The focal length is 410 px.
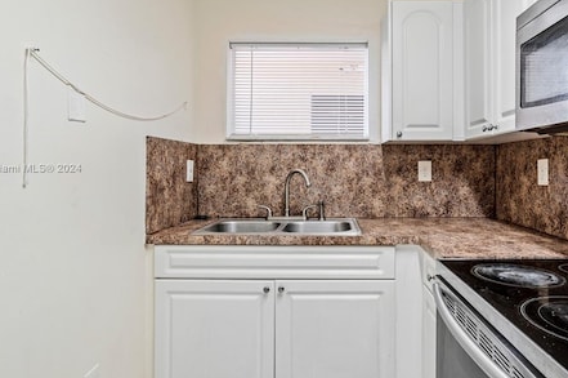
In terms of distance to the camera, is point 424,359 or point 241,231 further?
point 241,231

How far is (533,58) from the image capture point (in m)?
1.17

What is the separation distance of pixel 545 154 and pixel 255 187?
155 centimetres

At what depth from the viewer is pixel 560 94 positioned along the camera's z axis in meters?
1.02

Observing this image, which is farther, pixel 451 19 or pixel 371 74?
pixel 371 74

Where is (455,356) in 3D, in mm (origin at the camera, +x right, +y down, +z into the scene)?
(509, 494, 1189)

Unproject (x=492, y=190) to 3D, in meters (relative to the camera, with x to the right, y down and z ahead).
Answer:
(1.26, 0.01, 2.35)

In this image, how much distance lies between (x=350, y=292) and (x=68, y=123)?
49.1 inches

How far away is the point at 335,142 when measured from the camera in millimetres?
2442

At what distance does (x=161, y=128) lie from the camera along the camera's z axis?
2046 mm

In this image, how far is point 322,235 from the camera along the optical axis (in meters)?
1.80

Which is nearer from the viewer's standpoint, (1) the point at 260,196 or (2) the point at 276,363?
(2) the point at 276,363

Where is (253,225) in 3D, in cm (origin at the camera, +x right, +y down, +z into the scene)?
(-16, 20, 237)

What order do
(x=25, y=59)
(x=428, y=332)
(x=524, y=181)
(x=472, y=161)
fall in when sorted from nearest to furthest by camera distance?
(x=25, y=59), (x=428, y=332), (x=524, y=181), (x=472, y=161)

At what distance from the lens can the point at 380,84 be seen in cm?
240

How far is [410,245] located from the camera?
1.77m

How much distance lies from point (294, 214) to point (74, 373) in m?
1.34

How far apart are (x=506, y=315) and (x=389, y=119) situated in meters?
1.35

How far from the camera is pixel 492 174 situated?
2.35m

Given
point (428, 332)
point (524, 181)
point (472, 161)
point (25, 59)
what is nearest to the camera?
point (25, 59)

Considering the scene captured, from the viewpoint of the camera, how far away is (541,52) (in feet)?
3.69

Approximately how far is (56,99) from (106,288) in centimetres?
69

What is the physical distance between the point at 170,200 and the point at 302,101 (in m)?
0.97
